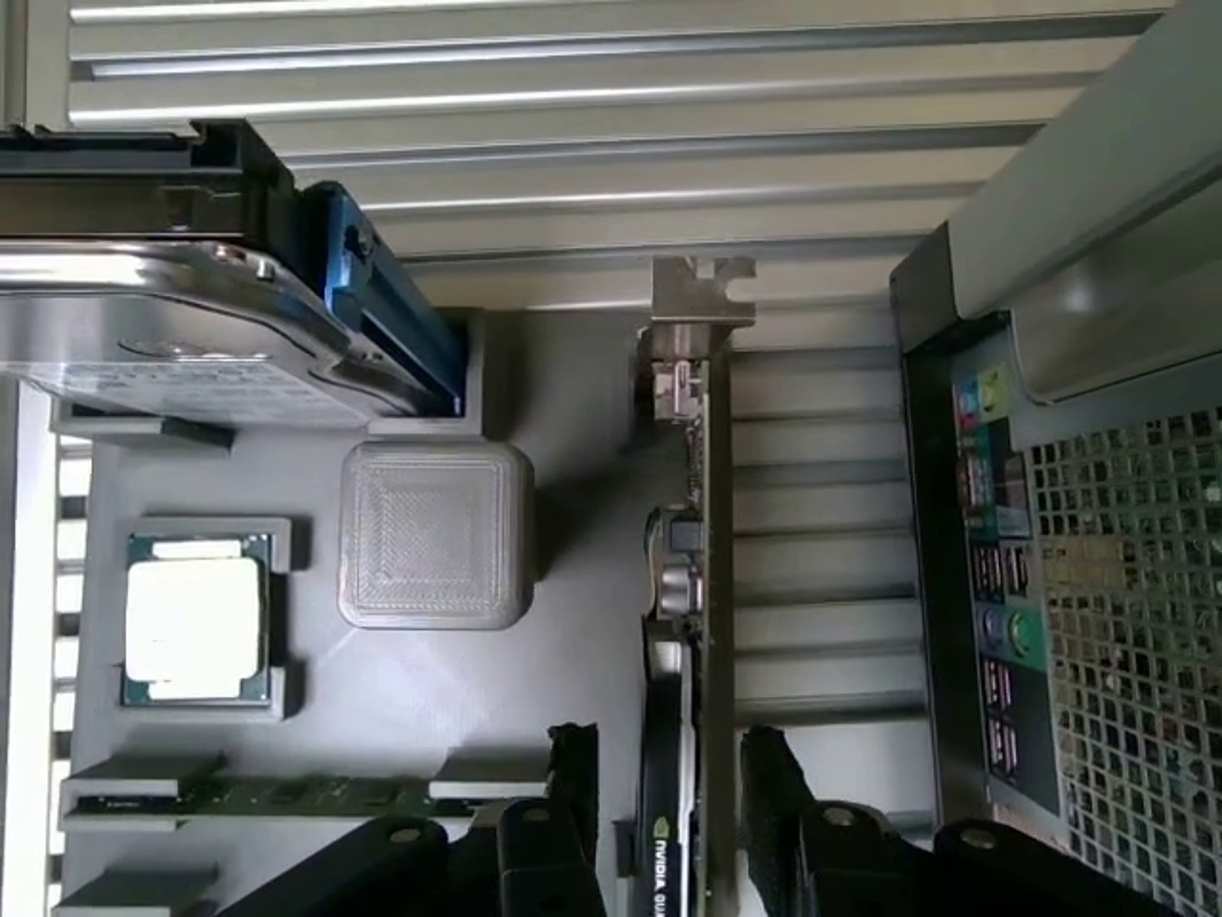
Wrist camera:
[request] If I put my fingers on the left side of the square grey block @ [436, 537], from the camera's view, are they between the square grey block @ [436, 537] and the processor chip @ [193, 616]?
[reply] Yes
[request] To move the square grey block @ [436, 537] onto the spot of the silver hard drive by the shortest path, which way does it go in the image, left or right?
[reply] Left
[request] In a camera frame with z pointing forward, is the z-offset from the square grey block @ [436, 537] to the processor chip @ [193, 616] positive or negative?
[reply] Positive
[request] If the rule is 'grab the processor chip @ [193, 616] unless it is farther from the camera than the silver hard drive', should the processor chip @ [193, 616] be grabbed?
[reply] No
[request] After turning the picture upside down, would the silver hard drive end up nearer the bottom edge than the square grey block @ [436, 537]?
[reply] Yes
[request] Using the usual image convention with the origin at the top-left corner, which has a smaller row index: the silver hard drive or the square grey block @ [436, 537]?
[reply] The silver hard drive
